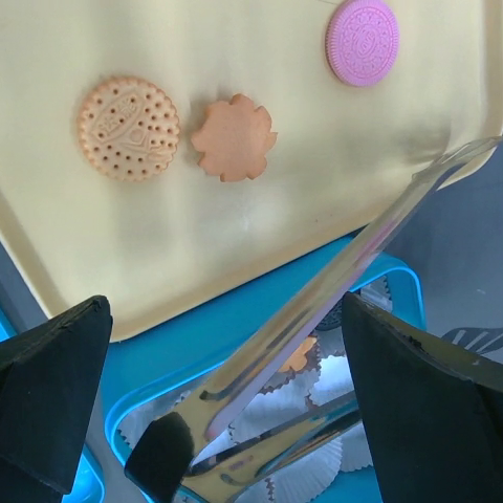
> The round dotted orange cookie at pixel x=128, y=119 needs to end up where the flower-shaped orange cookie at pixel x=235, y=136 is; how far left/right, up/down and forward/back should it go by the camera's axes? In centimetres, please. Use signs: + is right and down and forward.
5.1, 0.3, 1.7
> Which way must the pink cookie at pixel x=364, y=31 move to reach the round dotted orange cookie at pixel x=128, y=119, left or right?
left
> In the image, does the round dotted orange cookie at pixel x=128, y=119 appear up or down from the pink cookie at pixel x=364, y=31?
down
